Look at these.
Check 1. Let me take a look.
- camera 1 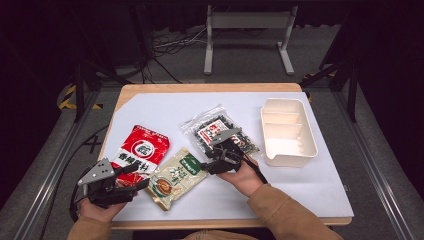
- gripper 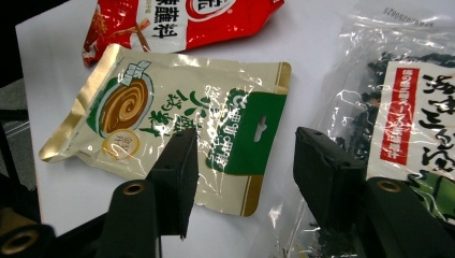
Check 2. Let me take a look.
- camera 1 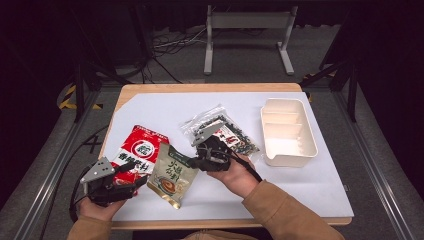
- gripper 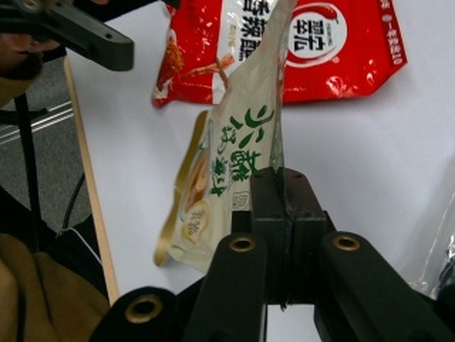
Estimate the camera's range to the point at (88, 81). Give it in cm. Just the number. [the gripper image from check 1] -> 21.9
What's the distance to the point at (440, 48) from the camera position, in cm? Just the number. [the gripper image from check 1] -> 17.7
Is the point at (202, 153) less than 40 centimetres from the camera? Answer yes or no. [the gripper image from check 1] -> yes
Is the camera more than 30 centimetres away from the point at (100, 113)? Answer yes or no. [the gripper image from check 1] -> no
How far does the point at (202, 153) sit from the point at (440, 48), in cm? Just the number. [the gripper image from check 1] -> 19.8
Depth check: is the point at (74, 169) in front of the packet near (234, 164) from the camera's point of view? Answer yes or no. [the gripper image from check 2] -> no
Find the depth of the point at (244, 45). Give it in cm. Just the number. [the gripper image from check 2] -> 28.7
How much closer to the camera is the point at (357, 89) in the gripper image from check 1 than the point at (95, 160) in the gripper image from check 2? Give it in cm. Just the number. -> 10.1
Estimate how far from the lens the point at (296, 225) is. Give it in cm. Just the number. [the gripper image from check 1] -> 13.5
